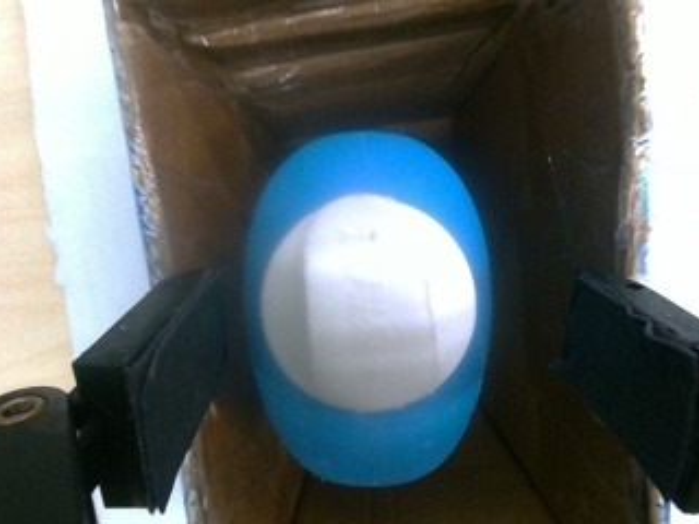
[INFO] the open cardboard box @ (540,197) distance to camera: 14cm.
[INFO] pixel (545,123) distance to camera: 13cm.
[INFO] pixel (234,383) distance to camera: 11cm.
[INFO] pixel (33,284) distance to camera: 28cm.
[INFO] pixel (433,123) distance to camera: 24cm.
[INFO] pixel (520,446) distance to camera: 17cm.
